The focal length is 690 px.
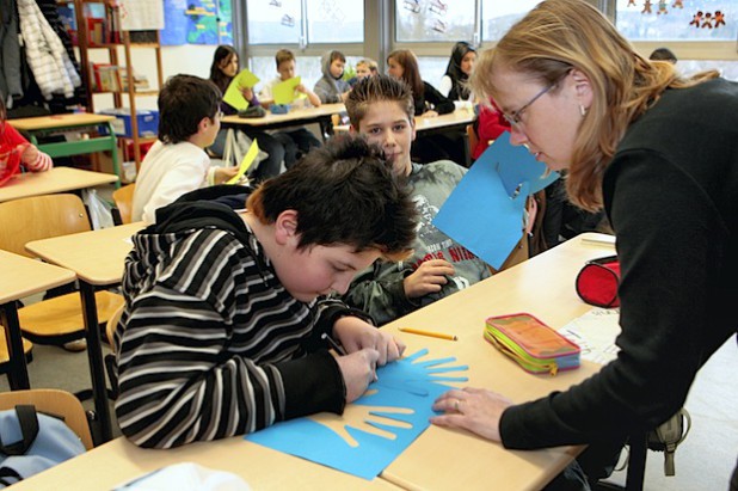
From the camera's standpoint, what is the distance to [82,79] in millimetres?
6609

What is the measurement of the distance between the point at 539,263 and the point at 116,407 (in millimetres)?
1279

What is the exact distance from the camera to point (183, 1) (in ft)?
26.6

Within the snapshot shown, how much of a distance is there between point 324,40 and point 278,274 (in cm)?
755

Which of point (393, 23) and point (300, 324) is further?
point (393, 23)

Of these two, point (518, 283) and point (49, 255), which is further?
point (49, 255)

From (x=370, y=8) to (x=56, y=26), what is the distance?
10.6 ft

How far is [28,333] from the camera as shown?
2.28m

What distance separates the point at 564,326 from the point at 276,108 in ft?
16.7

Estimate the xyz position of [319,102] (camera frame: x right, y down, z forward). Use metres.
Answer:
(-0.48, -1.39, 6.68)

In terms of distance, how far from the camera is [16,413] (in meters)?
1.16

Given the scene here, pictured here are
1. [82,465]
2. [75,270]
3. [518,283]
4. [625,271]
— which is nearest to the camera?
[625,271]

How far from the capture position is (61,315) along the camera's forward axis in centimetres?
246

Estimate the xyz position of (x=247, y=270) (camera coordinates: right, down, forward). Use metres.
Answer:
(-0.20, 0.04, 1.12)

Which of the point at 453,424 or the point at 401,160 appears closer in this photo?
the point at 453,424

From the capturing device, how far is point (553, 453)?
1019 mm

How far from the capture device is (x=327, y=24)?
8227mm

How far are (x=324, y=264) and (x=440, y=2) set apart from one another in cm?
665

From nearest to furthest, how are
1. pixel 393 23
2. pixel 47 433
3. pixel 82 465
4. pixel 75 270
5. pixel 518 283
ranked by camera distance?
1. pixel 82 465
2. pixel 47 433
3. pixel 518 283
4. pixel 75 270
5. pixel 393 23

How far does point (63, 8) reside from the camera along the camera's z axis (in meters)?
6.84

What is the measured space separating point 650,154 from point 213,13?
8.64 m

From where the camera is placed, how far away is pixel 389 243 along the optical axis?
116 cm

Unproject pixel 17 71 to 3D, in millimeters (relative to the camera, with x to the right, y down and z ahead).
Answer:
(-2951, -1463, 5785)
